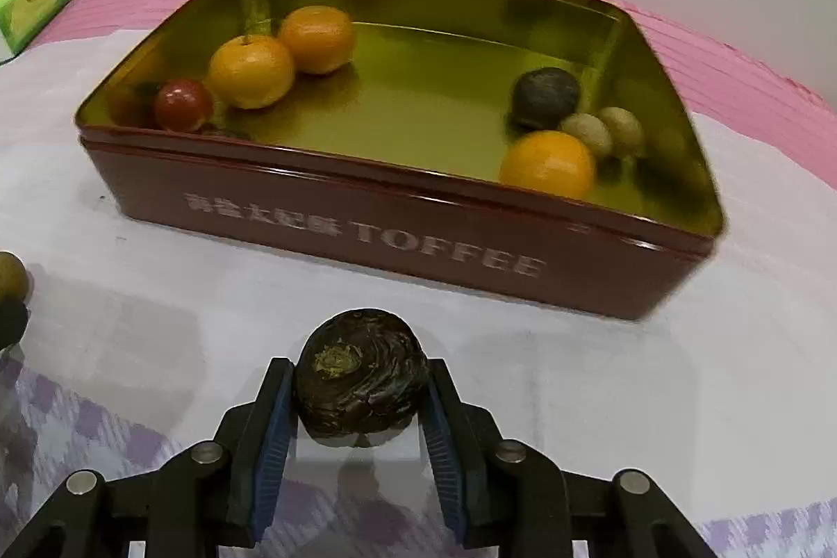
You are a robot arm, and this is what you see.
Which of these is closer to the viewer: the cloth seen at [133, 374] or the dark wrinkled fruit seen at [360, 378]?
the dark wrinkled fruit
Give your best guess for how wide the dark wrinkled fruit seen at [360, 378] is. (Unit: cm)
3.5 cm
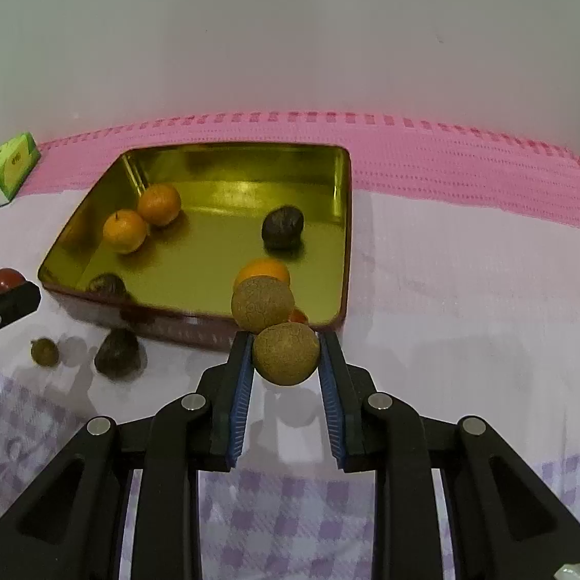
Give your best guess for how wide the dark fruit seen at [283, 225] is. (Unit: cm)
3.3 cm
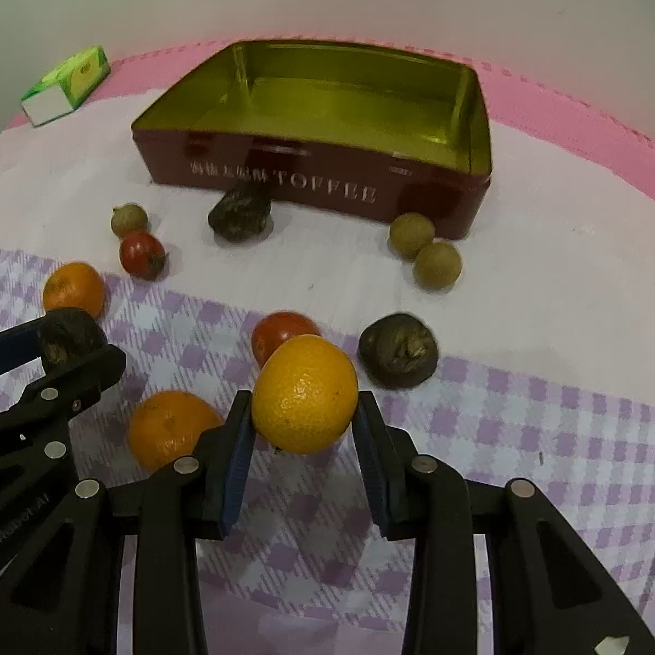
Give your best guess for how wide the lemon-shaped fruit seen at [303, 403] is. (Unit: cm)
3.3 cm
